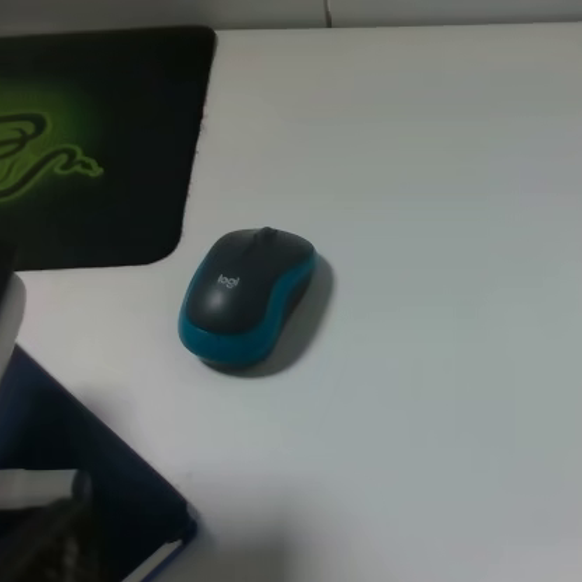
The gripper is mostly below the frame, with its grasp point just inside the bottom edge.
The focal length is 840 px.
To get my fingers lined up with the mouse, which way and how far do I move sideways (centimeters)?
Left by 7.8 cm
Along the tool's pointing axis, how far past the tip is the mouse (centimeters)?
About 31.5 cm
